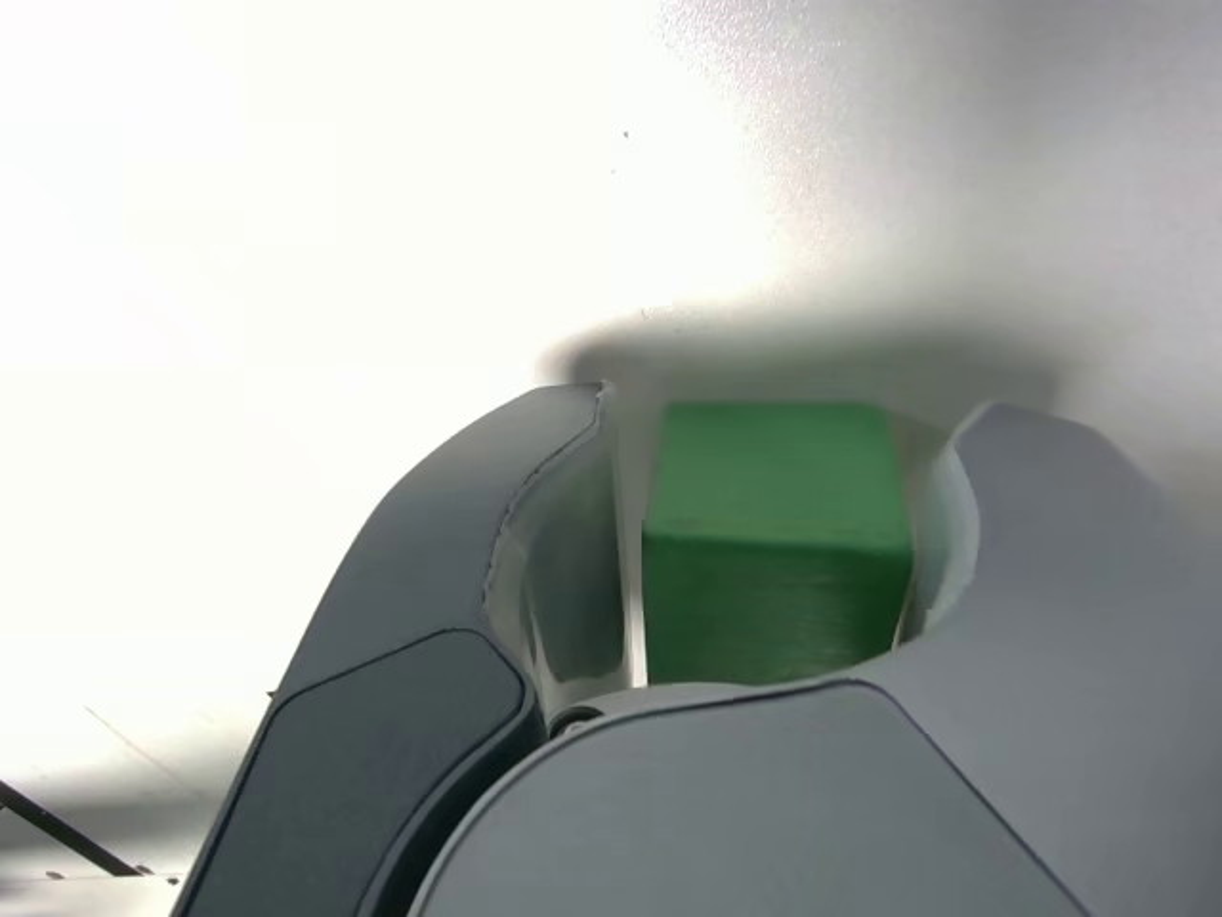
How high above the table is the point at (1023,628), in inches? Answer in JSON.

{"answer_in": 2.9}

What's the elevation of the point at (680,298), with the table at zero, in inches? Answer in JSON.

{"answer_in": 0.0}

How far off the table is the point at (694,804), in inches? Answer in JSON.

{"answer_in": 3.7}

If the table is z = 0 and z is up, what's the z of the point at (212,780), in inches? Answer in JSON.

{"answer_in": 0.0}

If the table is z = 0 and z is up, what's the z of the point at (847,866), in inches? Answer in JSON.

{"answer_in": 3.8}

